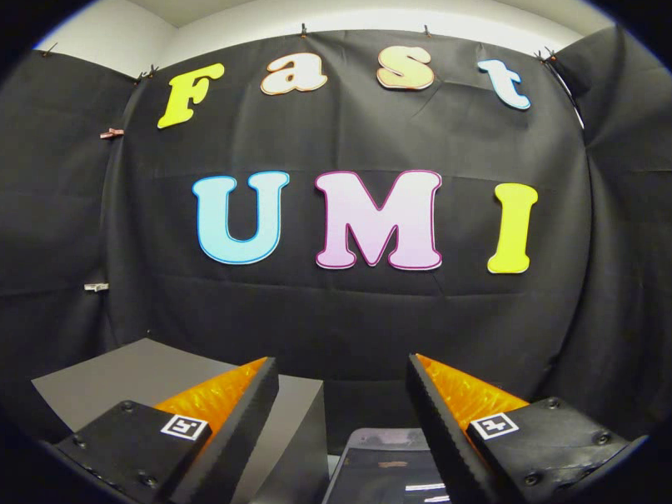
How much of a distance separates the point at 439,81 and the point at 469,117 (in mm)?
165

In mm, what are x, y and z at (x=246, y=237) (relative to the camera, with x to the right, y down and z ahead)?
(-258, -47, 753)

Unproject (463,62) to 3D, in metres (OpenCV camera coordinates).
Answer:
(0.406, -0.708, 0.601)

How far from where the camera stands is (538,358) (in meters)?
0.64

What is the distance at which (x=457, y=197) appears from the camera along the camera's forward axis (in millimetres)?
653

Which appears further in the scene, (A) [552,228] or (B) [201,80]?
(B) [201,80]

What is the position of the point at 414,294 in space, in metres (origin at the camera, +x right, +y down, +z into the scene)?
(0.205, 0.128, 0.687)

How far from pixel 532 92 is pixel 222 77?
43.08 inches

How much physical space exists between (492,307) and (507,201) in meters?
0.34

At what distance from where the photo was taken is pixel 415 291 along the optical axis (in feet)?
2.25

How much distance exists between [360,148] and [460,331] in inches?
24.98

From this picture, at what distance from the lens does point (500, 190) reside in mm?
633

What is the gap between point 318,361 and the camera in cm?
74.4

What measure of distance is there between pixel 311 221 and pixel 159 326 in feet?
2.45

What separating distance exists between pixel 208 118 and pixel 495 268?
104.5 cm

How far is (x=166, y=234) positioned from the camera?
79.9 cm

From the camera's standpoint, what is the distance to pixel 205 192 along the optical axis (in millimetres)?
762

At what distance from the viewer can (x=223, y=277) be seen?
2.531ft

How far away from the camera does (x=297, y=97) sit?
2.301 ft
